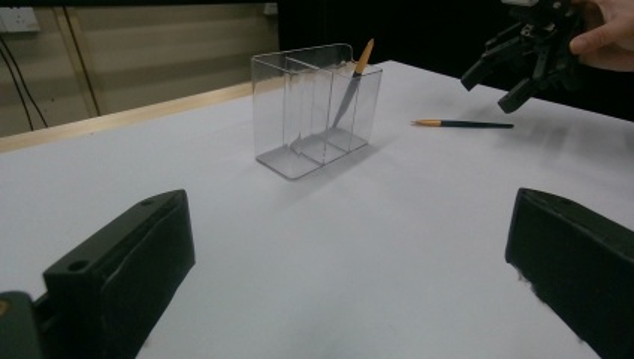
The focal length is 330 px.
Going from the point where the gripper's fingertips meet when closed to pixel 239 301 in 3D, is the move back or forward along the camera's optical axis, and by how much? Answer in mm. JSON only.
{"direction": "forward", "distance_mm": 80}

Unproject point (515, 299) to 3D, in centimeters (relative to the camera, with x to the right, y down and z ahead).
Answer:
(12.9, 7.9, 21.0)

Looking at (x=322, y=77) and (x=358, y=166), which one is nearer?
(x=322, y=77)

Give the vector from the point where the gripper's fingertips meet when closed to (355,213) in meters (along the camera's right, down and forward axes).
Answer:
(0.022, 0.021, 0.159)

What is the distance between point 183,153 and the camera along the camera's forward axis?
0.33 metres

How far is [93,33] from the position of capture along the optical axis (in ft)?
3.95

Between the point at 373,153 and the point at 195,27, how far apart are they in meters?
1.45

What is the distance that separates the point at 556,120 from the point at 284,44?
3.975ft

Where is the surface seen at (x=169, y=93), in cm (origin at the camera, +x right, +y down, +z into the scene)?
(-69.8, -40.7, 152.6)

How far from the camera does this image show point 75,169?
0.964 feet

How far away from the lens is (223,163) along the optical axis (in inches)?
12.62

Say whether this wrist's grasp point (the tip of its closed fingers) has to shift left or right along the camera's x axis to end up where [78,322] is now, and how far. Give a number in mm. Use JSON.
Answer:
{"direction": "left", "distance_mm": 52}

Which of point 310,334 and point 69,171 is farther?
point 69,171

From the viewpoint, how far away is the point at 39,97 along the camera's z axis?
44.55 inches

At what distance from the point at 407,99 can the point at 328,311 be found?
41.2cm

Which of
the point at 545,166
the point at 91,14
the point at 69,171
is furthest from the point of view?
the point at 91,14

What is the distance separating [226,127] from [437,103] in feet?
1.08

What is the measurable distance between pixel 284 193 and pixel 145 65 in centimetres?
140.7

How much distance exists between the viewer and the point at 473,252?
245mm

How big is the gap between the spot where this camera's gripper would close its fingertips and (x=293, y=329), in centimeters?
10.5

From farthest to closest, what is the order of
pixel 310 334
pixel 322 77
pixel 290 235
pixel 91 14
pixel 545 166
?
pixel 91 14, pixel 545 166, pixel 322 77, pixel 290 235, pixel 310 334

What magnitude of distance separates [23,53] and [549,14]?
1428 millimetres

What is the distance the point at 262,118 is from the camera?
0.30 m

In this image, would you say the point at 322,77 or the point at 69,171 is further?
the point at 69,171

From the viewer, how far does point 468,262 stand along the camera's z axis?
0.769ft

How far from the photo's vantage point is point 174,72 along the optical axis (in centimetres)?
150.2

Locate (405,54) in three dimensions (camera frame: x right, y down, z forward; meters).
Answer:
(0.356, -0.504, 1.305)
